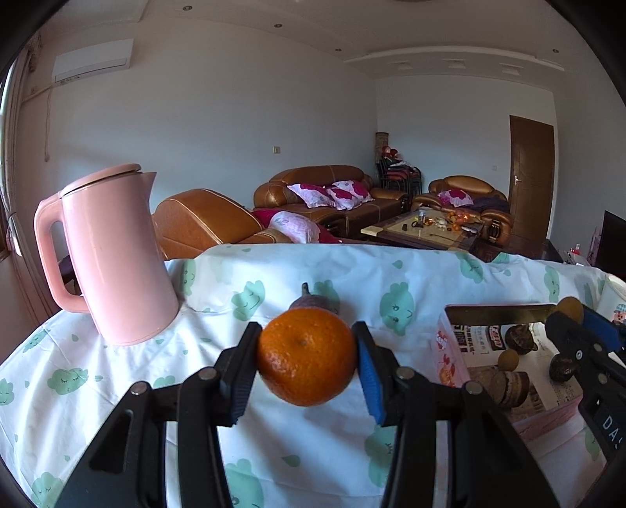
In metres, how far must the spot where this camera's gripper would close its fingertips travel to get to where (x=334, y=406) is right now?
0.096

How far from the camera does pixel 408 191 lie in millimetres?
3578

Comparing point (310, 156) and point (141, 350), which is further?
point (310, 156)

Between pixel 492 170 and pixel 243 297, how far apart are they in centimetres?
445.5

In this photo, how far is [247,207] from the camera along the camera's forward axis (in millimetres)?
2582

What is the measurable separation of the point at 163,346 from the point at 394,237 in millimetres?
1541

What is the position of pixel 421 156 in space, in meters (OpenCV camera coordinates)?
(2.106, -2.019, 3.653)

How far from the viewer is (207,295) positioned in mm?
320

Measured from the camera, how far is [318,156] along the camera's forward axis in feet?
10.272

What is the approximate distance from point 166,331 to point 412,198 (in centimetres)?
406.6

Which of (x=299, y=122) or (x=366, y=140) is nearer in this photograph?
(x=299, y=122)

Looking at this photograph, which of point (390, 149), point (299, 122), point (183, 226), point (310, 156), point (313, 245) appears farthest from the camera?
point (390, 149)

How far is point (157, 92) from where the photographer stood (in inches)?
57.07

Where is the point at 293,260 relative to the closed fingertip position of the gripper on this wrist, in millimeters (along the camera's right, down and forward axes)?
(-17, -44, 185)

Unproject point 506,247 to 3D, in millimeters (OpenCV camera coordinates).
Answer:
(2793, -273, 2474)

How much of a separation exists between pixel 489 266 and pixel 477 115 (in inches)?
174.25

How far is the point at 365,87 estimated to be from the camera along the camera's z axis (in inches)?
135.45

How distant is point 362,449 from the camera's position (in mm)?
134

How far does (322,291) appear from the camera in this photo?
0.292 meters

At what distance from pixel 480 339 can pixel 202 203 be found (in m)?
1.253

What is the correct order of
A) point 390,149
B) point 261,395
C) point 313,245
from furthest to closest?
point 390,149, point 313,245, point 261,395

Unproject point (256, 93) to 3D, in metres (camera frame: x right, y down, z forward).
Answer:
(-0.575, -1.998, 2.186)

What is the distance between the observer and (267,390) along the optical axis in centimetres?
19.3

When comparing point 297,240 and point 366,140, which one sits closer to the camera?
point 297,240

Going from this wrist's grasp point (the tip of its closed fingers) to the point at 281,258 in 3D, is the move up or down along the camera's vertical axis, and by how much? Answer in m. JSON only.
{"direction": "up", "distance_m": 0.047}

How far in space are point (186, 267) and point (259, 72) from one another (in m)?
2.921

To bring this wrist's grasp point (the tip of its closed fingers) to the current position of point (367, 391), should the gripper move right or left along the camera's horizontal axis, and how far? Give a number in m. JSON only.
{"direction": "right", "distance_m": 0.024}
